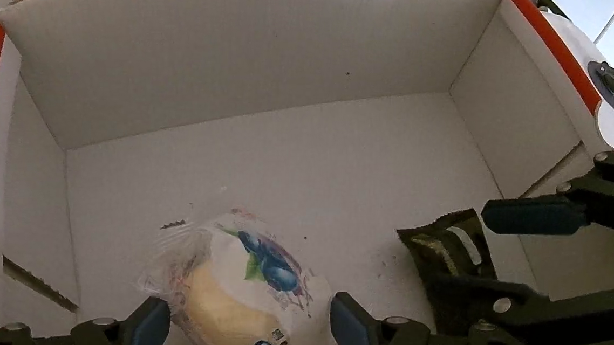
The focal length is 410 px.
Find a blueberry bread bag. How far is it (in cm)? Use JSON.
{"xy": [250, 304], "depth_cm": 13.0}
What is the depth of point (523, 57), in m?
0.185
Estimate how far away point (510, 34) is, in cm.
18.9
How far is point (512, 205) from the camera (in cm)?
15.5
